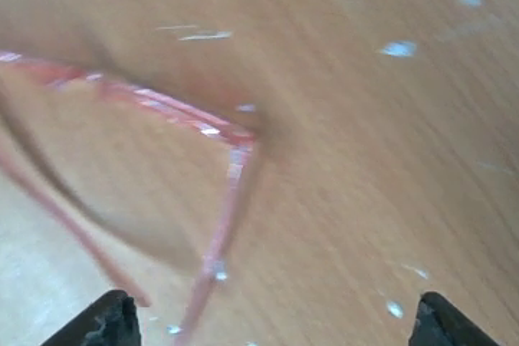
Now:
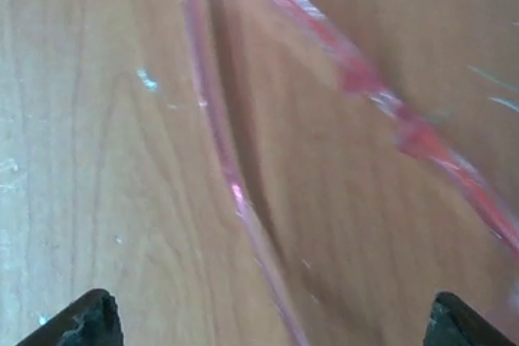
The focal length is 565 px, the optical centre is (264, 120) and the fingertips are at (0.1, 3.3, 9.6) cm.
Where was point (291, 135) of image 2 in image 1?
[64, 134]
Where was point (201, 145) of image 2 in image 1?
[9, 172]
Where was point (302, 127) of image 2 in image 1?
[68, 125]
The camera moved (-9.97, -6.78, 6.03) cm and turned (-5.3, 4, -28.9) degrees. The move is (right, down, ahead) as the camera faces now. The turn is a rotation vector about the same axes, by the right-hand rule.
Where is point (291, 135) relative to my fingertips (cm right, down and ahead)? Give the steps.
In image 1: (64, 134)
Lens distortion: small
Without the rotation = (64, 134) rotated by (5.3, -4, 28.9) degrees = (50, -29)
Shift in x = 50 - 291 = -241 px
Pixels from centre = 50 - 264 = -214 px
Depth = (focal length * move right - pixels from centre * move ahead) / shift = (565 * (-9.97) - (-214) * 6.03) / (-241) = (-5633.05 - (-1290.42)) / (-241) = -4342.63 / (-241) = 18.0 cm
Right of the camera = (x - centre x) * depth / focal length = (291 - 264) * 18.0 / 565 = 0.9 cm
Down from the camera = (y - centre y) * depth / focal length = (135 - 120) * 18.0 / 565 = 0.5 cm
Offset = (right, down, depth) - fingertips = (0.9, 0.5, 18.0) - (0.1, 3.3, 9.6) = (0.8, -2.8, 8.4) cm
Between the fingers? no
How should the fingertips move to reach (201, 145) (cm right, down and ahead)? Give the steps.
In image 1: (9, 172)
Lens distortion: small
Without the rotation = (9, 172) rotated by (5.3, -4, 28.9) degrees = (-20, -22)
Shift in x = -20 - 201 = -221 px
Pixels from centre = -20 - 264 = -284 px
Depth = (focal length * move right - pixels from centre * move ahead) / shift = (565 * (-9.97) - (-284) * 6.03) / (-221) = (-5633.05 - (-1712.52)) / (-221) = -3920.53 / (-221) = 17.7 cm
Right of the camera = (x - centre x) * depth / focal length = (201 - 264) * 17.7 / 565 = -2.0 cm
Down from the camera = (y - centre y) * depth / focal length = (145 - 120) * 17.7 / 565 = 0.8 cm
Offset = (right, down, depth) - fingertips = (-2.0, 0.8, 17.7) - (0.1, 3.3, 9.6) = (-2.1, -2.5, 8.1) cm
Between the fingers? no
